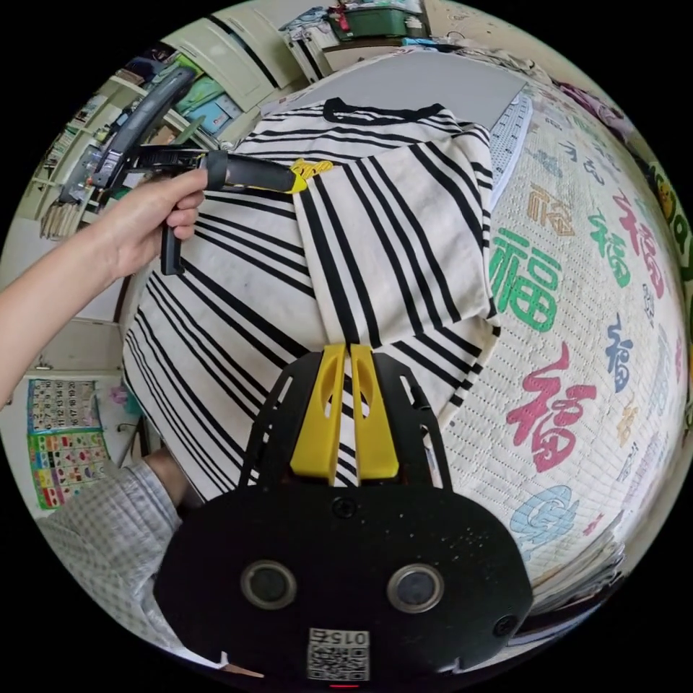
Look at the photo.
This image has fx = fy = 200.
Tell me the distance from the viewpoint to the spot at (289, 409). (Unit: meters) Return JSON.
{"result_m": 0.08}

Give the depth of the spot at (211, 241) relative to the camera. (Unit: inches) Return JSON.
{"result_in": 9}

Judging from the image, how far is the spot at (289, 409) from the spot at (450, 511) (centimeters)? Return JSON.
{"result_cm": 7}

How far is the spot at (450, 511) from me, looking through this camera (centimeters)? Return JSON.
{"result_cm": 4}

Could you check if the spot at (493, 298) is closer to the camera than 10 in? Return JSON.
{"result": true}

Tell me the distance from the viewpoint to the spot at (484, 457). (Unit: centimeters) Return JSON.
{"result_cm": 15}

